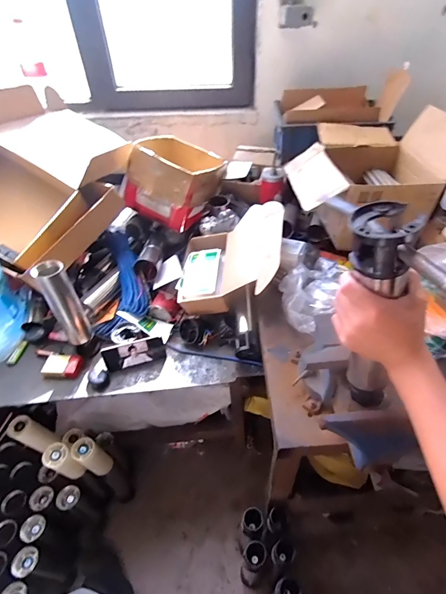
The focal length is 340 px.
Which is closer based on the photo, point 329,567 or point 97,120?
point 329,567

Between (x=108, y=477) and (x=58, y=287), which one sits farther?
(x=108, y=477)

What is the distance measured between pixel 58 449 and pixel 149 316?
440mm

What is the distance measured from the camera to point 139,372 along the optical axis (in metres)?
0.94

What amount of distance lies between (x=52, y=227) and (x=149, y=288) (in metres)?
0.34

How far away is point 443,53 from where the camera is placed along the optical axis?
1.47 meters

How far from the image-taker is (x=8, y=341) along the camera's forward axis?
3.324 ft

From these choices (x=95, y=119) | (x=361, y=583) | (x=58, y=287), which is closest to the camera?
(x=58, y=287)

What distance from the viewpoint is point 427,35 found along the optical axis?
1416 mm

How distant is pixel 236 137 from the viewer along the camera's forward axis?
5.102 ft

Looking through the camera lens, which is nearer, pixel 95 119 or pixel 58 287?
pixel 58 287

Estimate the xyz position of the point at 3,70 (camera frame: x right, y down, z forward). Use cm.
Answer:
(-81.6, -84.5, 136.7)

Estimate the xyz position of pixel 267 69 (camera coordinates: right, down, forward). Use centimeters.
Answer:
(19.3, -95.9, 146.2)

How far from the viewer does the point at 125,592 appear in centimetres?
110.8

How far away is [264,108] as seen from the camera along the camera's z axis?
61.26 inches

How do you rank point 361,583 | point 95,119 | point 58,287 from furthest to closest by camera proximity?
point 95,119 > point 361,583 > point 58,287

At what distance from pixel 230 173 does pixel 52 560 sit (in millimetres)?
1422

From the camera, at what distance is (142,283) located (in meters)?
1.06

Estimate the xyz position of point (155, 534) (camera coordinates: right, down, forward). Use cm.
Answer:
(-22.9, 81.6, 114.7)

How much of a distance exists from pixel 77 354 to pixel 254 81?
1326 mm

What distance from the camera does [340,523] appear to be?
1.14m

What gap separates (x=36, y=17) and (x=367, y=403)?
1662mm

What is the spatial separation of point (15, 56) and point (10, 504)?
5.035 ft
